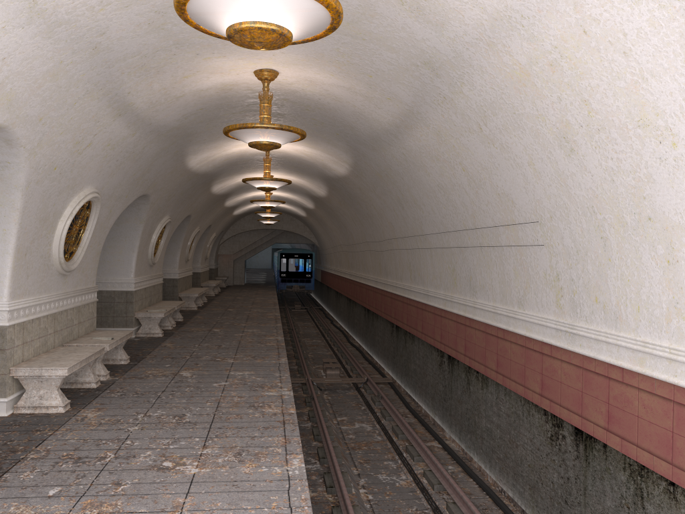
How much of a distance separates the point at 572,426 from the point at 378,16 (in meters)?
4.16

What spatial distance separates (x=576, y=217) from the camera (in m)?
5.08

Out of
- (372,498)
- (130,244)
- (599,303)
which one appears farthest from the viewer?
(130,244)

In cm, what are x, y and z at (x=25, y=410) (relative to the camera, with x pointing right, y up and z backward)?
(-349, -169, -652)

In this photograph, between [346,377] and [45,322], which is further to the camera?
[346,377]

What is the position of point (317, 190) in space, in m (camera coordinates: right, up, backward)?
(-0.73, 1.93, -17.24)

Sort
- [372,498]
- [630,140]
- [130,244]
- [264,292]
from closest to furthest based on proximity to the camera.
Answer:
[630,140] → [372,498] → [130,244] → [264,292]

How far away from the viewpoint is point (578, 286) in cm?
531

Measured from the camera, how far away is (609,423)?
4.85 metres

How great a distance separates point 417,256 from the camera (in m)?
10.9

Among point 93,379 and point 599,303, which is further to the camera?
point 93,379

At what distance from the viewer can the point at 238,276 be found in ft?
109

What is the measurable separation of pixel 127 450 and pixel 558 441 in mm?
4135

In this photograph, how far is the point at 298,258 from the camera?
34.5 m

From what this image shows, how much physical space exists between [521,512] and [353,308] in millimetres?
13940

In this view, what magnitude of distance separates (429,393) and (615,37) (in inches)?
317

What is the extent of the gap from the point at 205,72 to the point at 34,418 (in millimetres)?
4263

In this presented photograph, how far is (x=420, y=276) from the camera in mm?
10924

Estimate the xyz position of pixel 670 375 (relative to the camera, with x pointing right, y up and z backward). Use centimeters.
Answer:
(227, -82, -411)

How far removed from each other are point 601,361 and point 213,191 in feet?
43.5

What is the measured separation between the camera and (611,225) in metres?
4.61

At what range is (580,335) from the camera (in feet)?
17.3
